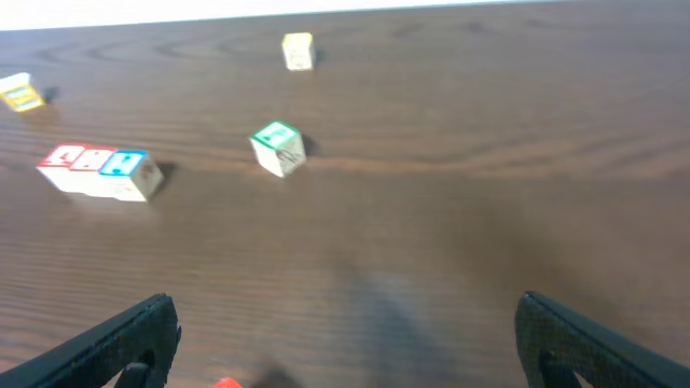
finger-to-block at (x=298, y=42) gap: 365 mm
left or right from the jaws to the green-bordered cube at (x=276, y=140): left
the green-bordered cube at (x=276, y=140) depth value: 279 mm
